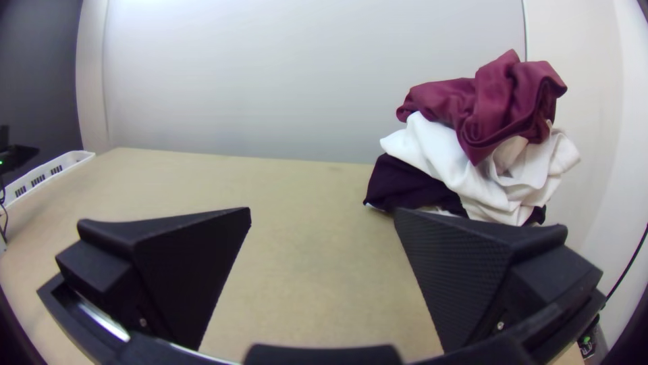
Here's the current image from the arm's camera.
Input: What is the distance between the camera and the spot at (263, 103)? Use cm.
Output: 68.1 cm.
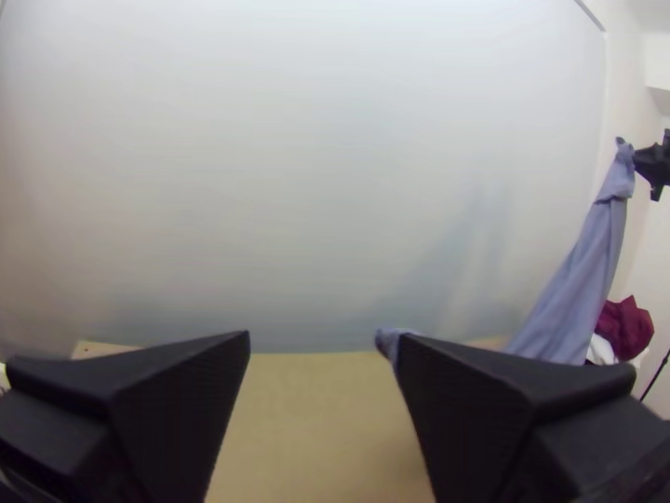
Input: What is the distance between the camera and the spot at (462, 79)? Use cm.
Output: 63.5 cm.
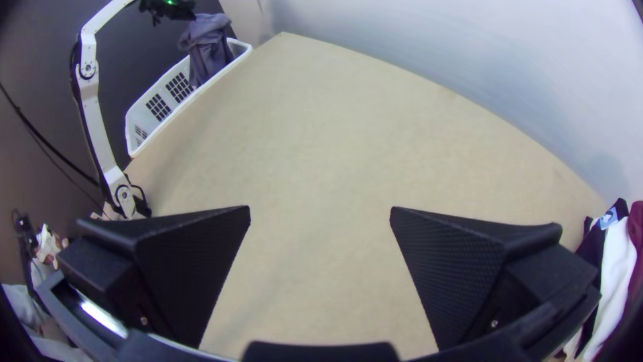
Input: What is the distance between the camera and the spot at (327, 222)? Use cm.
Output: 33.9 cm.
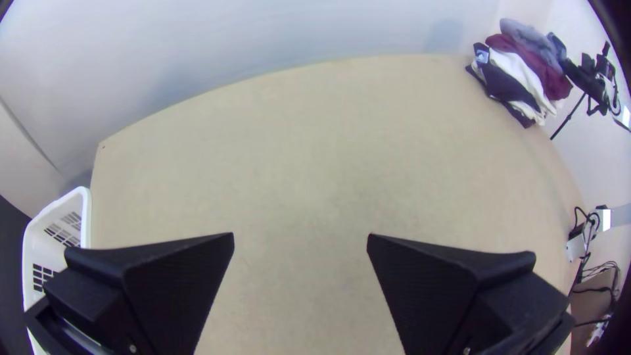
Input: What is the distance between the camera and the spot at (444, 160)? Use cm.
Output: 32.7 cm.
